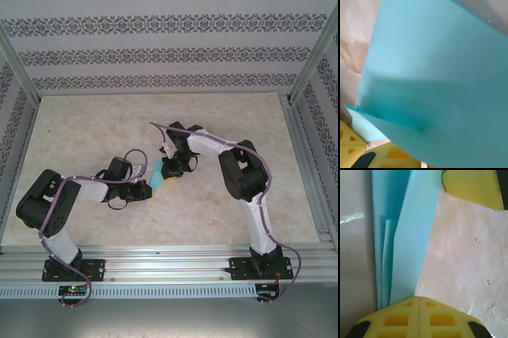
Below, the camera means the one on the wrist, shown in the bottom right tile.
Gripper needs to face the sheet @ (408,229). What's the shift across and up/down?

Left 0.5 cm, up 4.5 cm

the depth at the sheet @ (408,229)?

7.8 cm

